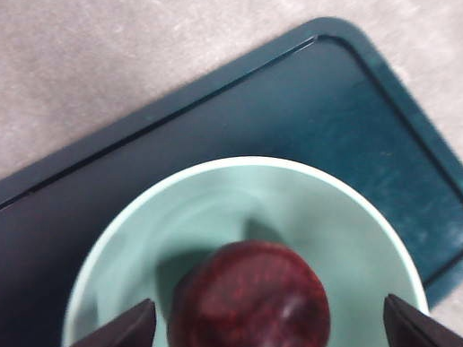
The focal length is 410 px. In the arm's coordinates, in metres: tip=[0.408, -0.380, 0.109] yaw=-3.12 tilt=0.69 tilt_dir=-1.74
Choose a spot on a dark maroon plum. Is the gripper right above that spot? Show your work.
Dark maroon plum: pixel (248, 323)
Going straight down, the gripper lands at: (267, 311)
Offset right in the image ≈ -0.007 m
Offset up in the image ≈ -0.004 m
Image right, in the arm's axes = (cos(yaw), sin(yaw)) = (cos(-3.12), sin(-3.12)) = (-1.000, -0.022)
Image up, in the arm's axes = (-sin(yaw), cos(yaw)) = (0.022, -1.000)
Move = offset right * image right + offset up * image up = -0.007 * (-1.000, -0.022) + (-0.004) * (0.022, -1.000) = (0.007, 0.004) m
New position = tip + move = (0.408, -0.380) + (0.007, 0.004) = (0.415, -0.376) m
Distance to move = sqrt(0.007^2 + 0.004^2) = 0.008 m
Lined up (within 0.02 m)? 0.008 < 0.02, so yes
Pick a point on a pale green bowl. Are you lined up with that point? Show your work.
Pale green bowl: pixel (354, 238)
Going straight down, the gripper lands at: (267, 311)
Offset right in the image ≈ 0.037 m
Offset up in the image ≈ 0.030 m
Image right, in the arm's axes = (cos(yaw), sin(yaw)) = (cos(-3.12), sin(-3.12)) = (-1.000, -0.022)
Image up, in the arm's axes = (-sin(yaw), cos(yaw)) = (0.022, -1.000)
Move = offset right * image right + offset up * image up = 0.037 * (-1.000, -0.022) + 0.030 * (0.022, -1.000) = (-0.036, -0.031) m
New position = tip + move = (0.408, -0.380) + (-0.036, -0.031) = (0.372, -0.411) m
Distance to move = sqrt((-0.036)^2 + (-0.031)^2) = 0.048 m
Lined up (within 0.02 m)? 0.048 >= 0.02, so no
